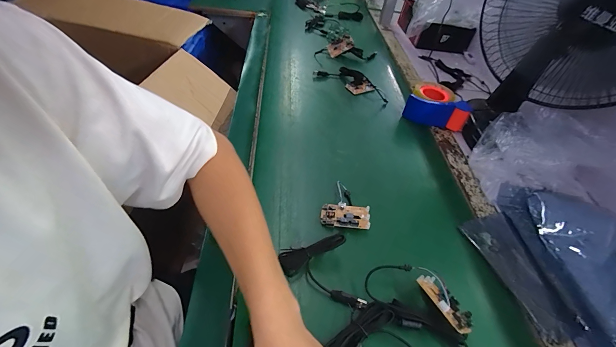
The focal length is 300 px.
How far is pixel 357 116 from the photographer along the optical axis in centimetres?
75.5

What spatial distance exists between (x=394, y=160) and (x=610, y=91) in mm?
386

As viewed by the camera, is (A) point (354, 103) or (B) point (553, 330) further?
(A) point (354, 103)

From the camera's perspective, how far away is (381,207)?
21.58 inches

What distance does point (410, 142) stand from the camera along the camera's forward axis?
2.279 feet

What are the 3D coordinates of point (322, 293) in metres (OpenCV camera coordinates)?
(0.020, 0.165, 0.411)

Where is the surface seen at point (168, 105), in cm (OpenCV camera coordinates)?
(-15.5, -7.6, 33.4)

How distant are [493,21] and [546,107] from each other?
0.683 feet

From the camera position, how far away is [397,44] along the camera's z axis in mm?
1113

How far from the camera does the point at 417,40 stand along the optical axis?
3.720ft

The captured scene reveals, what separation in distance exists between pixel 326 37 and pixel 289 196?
75.0 cm

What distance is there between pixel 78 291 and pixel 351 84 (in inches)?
29.18

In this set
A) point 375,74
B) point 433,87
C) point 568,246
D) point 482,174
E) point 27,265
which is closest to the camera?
point 27,265

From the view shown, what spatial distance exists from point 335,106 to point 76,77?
1.949 ft

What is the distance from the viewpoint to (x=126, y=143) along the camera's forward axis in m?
0.272

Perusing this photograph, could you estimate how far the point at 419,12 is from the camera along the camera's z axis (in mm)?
1066

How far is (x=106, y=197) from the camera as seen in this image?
27.1 cm

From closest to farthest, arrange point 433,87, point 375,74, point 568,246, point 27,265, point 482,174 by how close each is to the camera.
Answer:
point 27,265 < point 568,246 < point 482,174 < point 433,87 < point 375,74

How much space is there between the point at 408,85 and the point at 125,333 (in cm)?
87.5

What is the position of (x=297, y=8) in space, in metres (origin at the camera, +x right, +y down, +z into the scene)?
(-0.043, -0.696, 1.266)

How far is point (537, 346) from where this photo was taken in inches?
16.02

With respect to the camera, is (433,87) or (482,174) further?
(433,87)

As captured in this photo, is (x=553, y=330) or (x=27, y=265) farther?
(x=553, y=330)
